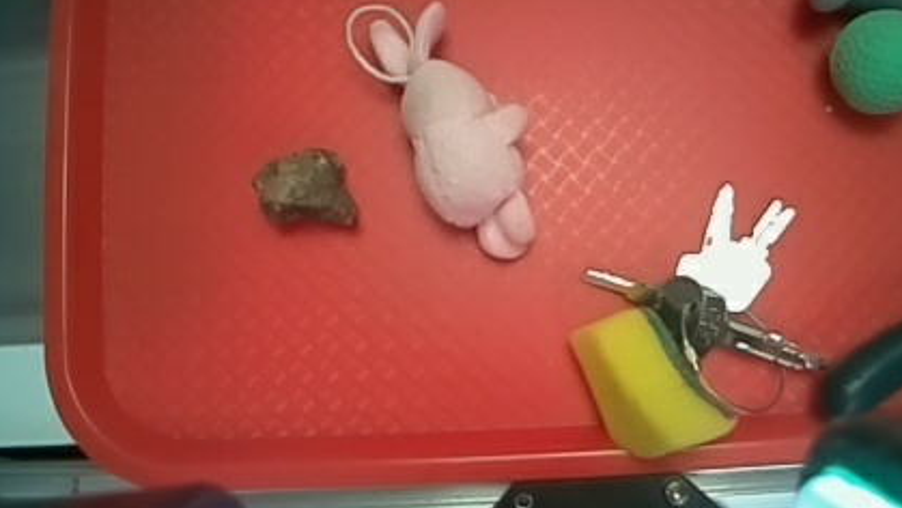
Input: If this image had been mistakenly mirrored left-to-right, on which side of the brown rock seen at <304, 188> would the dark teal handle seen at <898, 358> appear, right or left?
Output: left
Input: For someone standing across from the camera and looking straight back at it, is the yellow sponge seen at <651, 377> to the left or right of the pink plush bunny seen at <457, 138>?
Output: left
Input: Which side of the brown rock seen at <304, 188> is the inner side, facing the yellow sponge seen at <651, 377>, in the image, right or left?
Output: right
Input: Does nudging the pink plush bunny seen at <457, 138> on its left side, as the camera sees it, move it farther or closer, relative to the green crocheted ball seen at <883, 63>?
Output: closer
